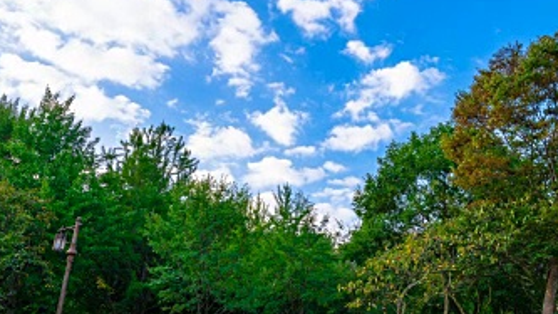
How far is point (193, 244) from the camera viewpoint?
16092mm

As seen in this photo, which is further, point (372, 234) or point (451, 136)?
point (372, 234)

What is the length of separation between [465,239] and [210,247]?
810 cm

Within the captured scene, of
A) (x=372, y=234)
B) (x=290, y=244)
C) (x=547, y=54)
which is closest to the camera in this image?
(x=547, y=54)

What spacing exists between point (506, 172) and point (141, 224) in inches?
544

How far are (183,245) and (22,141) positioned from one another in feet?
26.8

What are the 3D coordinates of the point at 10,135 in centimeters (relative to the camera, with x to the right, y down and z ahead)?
(-1166, -83, 2497)

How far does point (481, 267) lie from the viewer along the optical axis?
1589 centimetres

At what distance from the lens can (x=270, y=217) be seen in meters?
20.9

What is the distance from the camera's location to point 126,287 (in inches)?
802

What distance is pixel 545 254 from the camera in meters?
13.7

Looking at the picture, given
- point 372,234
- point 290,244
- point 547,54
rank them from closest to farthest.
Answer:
point 547,54 → point 290,244 → point 372,234

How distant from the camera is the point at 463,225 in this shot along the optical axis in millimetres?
14567

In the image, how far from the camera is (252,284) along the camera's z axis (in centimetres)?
1634

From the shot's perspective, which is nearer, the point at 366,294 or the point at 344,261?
the point at 366,294

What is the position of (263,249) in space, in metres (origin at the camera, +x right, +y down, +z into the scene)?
(-0.43, 3.20, 17.02)

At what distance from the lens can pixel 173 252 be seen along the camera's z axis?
16.3 metres

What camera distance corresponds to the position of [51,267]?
17.8 m

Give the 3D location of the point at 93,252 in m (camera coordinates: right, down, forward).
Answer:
(-6.36, 3.45, 18.70)

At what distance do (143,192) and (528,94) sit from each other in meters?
15.2

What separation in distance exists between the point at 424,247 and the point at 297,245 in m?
4.46

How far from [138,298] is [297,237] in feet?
22.4

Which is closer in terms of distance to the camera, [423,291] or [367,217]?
[423,291]
